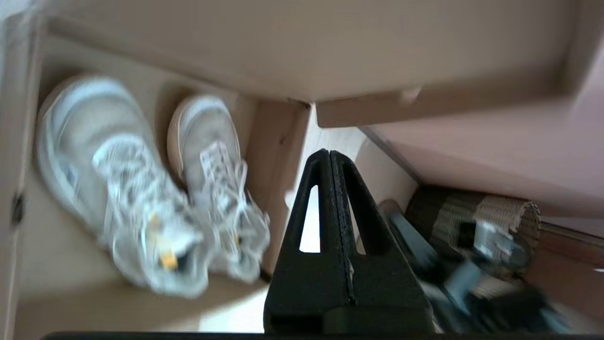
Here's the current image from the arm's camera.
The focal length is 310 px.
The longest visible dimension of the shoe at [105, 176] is 10.5 in.
